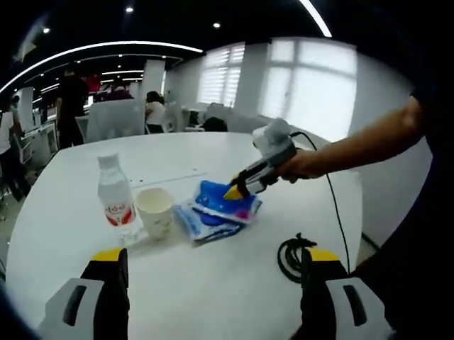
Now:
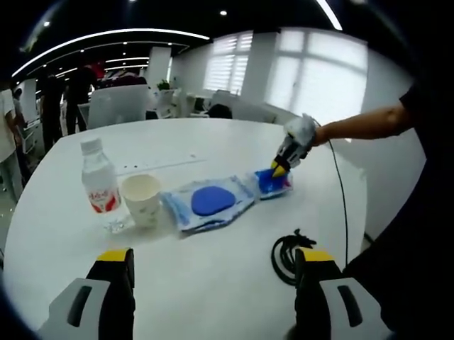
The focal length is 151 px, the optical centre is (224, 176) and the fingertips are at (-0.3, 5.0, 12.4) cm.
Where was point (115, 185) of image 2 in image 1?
[130, 199]
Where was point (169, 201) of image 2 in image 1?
[180, 213]
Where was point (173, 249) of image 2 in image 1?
[185, 257]
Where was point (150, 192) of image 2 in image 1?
[165, 204]
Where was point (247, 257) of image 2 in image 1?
[256, 261]
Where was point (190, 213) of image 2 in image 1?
[200, 224]
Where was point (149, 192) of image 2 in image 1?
[164, 204]
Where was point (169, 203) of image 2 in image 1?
[180, 215]
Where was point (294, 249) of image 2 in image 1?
[300, 249]
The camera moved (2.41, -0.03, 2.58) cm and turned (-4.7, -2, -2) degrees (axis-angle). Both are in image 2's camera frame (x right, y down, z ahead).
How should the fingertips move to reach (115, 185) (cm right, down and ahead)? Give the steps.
In image 1: (130, 199)
Lens distortion: too large to triangulate
Depth by eye: about 18.4 cm
Right of the camera: about -16.6 cm
Down from the camera: about 1.4 cm
Offset = (right, down, depth) - fingertips = (-16.6, 1.4, 18.4) - (-0.3, 5.0, 12.4) = (-16.3, -3.6, 6.0) cm
If I closed now, would that point be between the fingertips? no
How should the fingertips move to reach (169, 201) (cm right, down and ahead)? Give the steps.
In image 1: (180, 213)
Lens distortion: too large to triangulate
Depth by eye: about 29.6 cm
Right of the camera: about -11.6 cm
Down from the camera: about 5.2 cm
Offset = (right, down, depth) - fingertips = (-11.6, 5.2, 29.6) - (-0.3, 5.0, 12.4) = (-11.3, 0.2, 17.2) cm
If I closed now, would that point be between the fingertips? no
